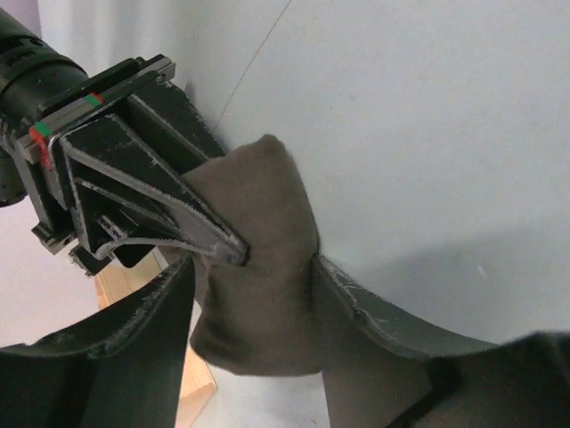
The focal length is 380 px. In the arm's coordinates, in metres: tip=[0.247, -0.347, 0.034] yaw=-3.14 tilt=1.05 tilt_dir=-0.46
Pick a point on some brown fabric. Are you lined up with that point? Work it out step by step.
Brown fabric: at (252, 336)
Going straight down, the gripper lands at: (252, 263)
Gap right in the image ≈ 0.011 m
Gap up in the image ≈ -0.025 m
Image right, in the arm's axes = (cos(yaw), sin(yaw)) = (cos(-3.14), sin(-3.14)) = (-1.000, -0.002)
Image up, in the arm's axes = (-sin(yaw), cos(yaw)) = (0.002, -1.000)
Move = gap right * image right + gap up * image up = 0.011 * (-1.000, -0.002) + (-0.025) * (0.002, -1.000) = (-0.011, 0.025) m
Target = tip + move = (0.247, -0.347) + (-0.011, 0.025) = (0.236, -0.322) m
Length of the move = sqrt((-0.011)^2 + 0.025^2) = 0.027 m
Lined up (within 0.02 m)? 0.027 >= 0.02, so no
